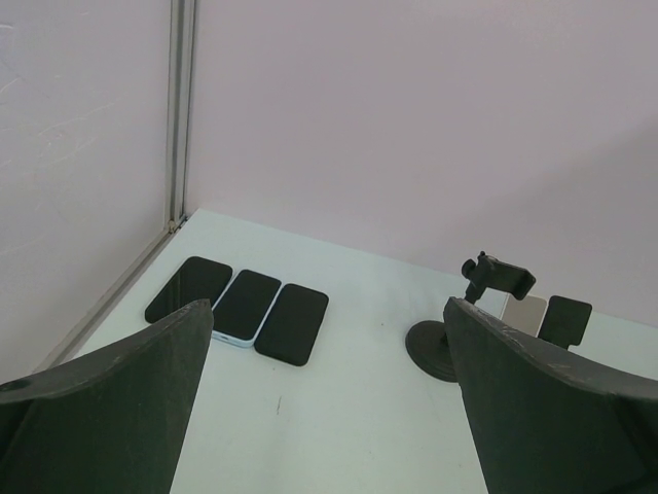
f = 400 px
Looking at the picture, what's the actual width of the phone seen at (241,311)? Approx. 7.0 cm
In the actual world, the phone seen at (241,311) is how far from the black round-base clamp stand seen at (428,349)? Approx. 27.7 cm
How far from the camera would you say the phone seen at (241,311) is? Approx. 56.8 cm
